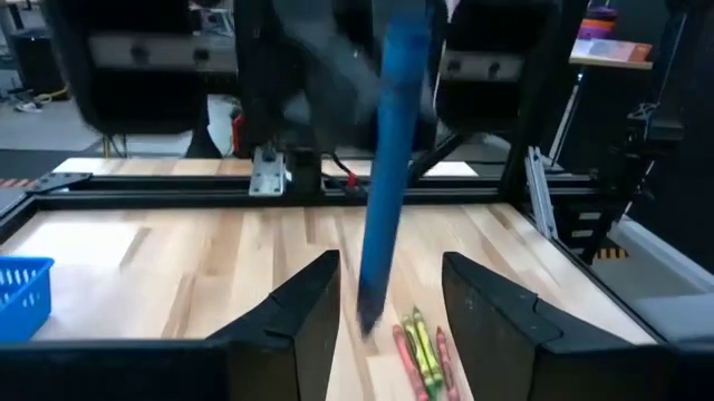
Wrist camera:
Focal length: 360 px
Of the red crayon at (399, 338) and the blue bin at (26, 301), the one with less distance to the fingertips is the red crayon.
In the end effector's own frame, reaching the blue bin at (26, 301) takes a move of 0.295 m to the left, 0.126 m down and 0.160 m forward.
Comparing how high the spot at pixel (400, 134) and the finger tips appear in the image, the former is higher.
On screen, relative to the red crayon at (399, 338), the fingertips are higher.
